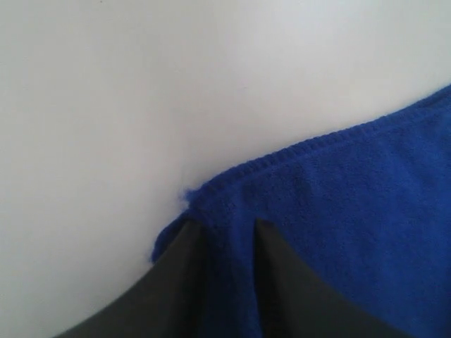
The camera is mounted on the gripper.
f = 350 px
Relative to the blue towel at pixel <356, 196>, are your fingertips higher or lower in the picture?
Lower.
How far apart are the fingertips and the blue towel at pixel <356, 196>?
7 cm.
